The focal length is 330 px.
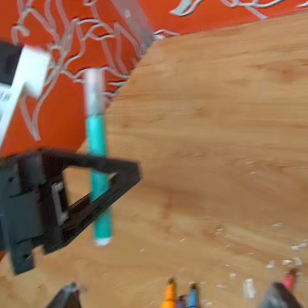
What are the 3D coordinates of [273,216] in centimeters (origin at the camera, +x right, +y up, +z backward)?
(14.3, -6.9, -39.1)

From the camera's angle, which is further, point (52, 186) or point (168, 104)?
point (168, 104)

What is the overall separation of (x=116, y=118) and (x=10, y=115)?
0.508 meters

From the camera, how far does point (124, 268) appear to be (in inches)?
18.79

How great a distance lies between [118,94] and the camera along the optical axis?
0.801 metres

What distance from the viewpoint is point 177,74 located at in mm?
703

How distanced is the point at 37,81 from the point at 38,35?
1.743ft

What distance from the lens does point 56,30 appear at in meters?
0.729

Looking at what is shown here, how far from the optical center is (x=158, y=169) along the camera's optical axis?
557 millimetres

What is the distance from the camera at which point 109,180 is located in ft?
0.896

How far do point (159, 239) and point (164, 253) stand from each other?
2.4cm

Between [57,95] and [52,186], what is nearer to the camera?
[52,186]

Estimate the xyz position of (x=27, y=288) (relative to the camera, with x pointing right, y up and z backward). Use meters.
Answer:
(-0.203, -0.199, -0.568)

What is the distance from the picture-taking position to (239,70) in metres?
0.589

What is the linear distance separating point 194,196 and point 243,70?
0.831 feet

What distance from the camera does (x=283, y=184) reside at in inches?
15.95

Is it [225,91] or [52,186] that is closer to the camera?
[52,186]
